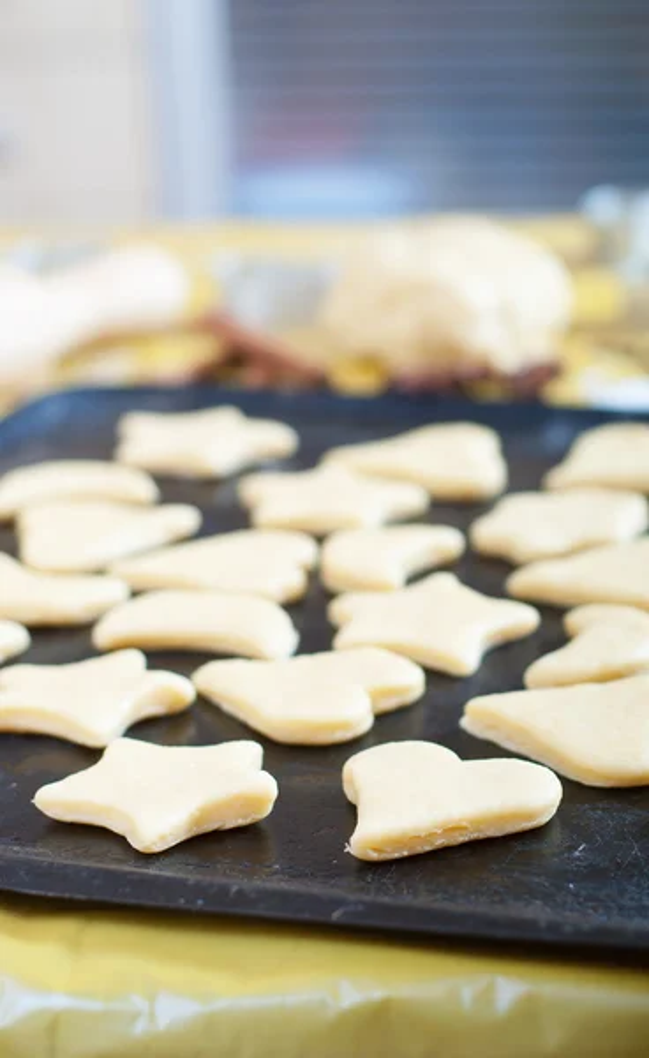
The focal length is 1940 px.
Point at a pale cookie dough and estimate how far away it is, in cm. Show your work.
Position in the image: (164, 792)
Endpoints: (34, 801), (276, 783)
Size in pixels = √((276 - 34)² + (801 - 783)²) = 243 px
Real size ≈ 7.0 cm
Depth = focal length · real size / size in pixels = 1940 · 7.0 / 243 = 55.9 cm
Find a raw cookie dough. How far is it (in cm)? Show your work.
Position in the image: (447, 300)
Endpoints: (320, 305), (572, 298)
Size in pixels = √((572 - 320)² + (305 - 298)²) = 252 px
Real size ≈ 11.9 cm
Depth = focal length · real size / size in pixels = 1940 · 11.9 / 252 = 91.6 cm
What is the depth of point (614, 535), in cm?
71.3
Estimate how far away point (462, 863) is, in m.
0.544
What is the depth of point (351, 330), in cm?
93.4
